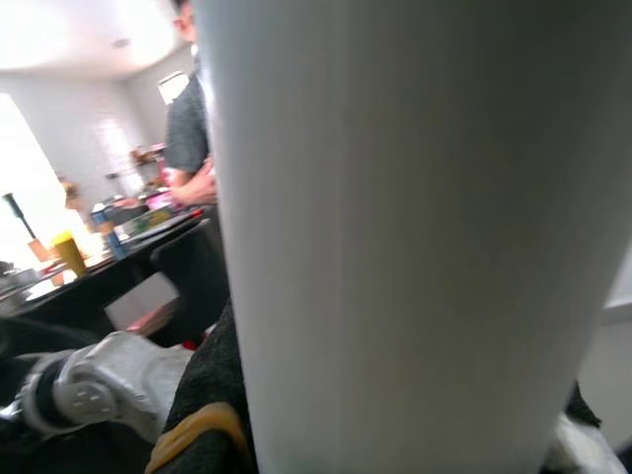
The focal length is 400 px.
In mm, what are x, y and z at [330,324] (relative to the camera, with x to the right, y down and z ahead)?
(1, 11, 48)

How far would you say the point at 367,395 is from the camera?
5.2 cm

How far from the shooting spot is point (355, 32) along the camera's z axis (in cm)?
3.5

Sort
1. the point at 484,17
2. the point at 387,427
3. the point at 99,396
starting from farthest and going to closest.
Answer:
1. the point at 99,396
2. the point at 387,427
3. the point at 484,17

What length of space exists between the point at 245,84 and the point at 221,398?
49mm

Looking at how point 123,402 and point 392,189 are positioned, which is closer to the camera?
point 392,189

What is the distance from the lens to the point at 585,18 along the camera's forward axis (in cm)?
3.3

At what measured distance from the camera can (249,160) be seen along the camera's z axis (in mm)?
45

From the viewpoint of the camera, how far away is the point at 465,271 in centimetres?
4.1

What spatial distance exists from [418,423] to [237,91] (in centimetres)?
4.7

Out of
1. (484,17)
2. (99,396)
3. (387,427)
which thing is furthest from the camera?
(99,396)

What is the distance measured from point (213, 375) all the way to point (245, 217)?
0.105 feet

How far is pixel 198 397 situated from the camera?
2.55 inches

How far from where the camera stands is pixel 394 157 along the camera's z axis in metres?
0.04

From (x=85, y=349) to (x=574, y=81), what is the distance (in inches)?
15.68

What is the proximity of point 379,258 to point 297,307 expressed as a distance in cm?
1.3

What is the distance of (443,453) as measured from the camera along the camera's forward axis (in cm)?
5.7

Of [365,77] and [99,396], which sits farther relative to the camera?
[99,396]

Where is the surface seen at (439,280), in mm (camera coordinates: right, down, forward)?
(13, 5, 42)

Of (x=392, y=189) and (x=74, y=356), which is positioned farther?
(x=74, y=356)

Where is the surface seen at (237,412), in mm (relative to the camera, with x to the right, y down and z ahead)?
(-13, 29, 65)

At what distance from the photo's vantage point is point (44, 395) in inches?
12.81
